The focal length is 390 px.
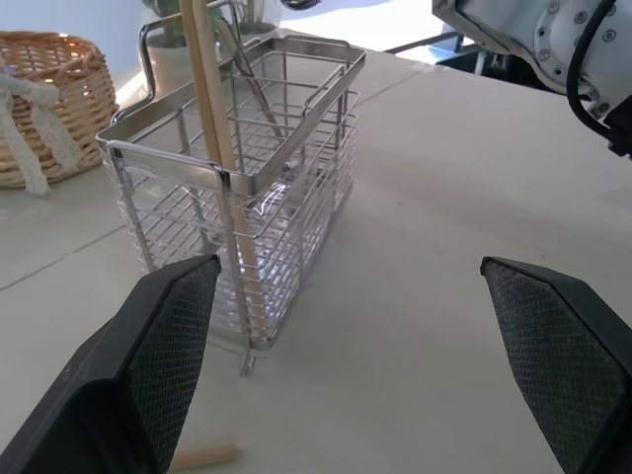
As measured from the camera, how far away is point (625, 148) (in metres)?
0.23

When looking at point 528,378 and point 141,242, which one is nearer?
point 528,378

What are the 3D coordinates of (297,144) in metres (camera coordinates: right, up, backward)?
(-0.008, 0.045, -0.186)

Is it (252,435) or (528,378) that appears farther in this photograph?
(252,435)

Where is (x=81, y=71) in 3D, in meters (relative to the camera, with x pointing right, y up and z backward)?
(-0.222, 0.161, -0.370)

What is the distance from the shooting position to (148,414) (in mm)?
62

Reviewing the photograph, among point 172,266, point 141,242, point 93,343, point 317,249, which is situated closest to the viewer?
point 93,343

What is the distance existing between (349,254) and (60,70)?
310mm

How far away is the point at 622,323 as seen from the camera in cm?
6.5

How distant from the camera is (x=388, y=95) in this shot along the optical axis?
59.3 cm

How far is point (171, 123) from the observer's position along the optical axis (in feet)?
0.79

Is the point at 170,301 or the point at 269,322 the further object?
the point at 269,322

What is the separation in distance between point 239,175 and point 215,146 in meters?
0.06

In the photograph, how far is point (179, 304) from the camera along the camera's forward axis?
0.245 ft

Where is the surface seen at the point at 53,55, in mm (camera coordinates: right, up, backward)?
(-301, 213, -448)

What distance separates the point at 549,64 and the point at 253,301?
228mm

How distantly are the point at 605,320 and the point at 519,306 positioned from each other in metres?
0.02

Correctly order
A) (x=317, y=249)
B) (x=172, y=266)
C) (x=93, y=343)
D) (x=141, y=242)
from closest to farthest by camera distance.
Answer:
(x=93, y=343) → (x=172, y=266) → (x=141, y=242) → (x=317, y=249)

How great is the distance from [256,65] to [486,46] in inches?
6.60

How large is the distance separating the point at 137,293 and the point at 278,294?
17.9 cm

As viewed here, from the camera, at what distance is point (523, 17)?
0.23 metres

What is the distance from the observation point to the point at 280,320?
0.852 feet

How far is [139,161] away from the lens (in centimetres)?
16.8
